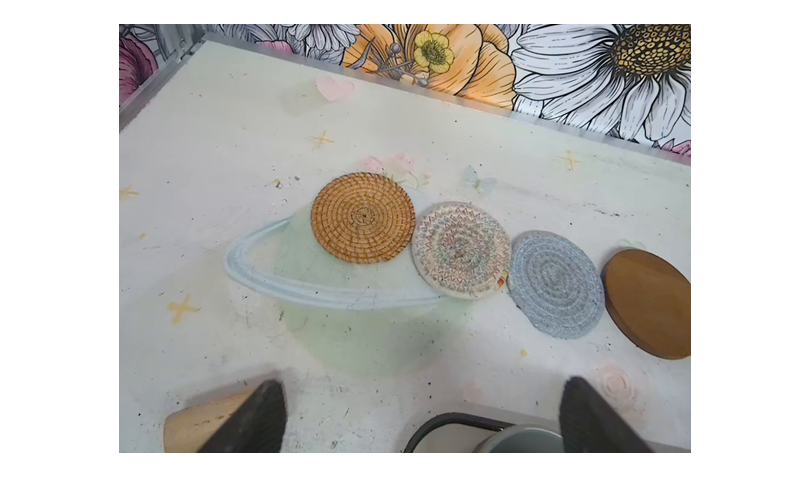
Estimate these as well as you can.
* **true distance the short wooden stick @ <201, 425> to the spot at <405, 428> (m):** 0.142
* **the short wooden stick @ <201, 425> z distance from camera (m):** 0.270
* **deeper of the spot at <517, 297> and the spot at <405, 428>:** spot at <517, 297>
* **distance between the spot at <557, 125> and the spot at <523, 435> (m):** 0.458
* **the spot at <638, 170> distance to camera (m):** 0.502
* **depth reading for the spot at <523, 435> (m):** 0.212
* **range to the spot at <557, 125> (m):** 0.547
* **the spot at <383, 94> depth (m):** 0.507
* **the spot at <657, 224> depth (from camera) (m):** 0.455
